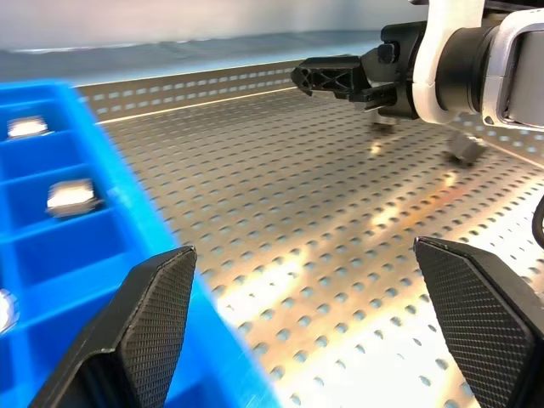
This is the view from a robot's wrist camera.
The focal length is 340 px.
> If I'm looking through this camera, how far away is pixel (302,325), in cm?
22.3 centimetres
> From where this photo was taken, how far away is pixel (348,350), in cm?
21.2 centimetres
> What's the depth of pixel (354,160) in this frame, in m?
0.395 metres
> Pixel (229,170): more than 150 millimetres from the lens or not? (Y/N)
Y
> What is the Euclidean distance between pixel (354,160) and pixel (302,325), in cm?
23.1 centimetres
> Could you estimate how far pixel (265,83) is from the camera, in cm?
52.2 centimetres
